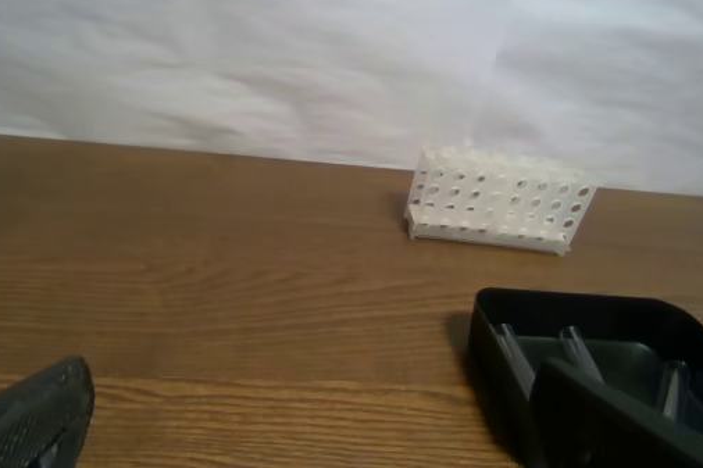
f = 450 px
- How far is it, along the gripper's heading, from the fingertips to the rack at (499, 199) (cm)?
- About 37.0 centimeters.
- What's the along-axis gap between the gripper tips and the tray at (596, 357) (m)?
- About 0.211 meters.
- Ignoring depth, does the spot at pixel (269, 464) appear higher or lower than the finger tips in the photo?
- Lower.
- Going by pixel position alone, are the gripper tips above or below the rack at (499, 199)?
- Below.
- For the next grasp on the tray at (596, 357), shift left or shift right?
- Right.
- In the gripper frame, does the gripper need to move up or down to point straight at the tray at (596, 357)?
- Down.
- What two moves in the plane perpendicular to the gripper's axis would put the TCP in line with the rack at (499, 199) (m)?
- 0.191 meters to the right and 0.117 meters down.
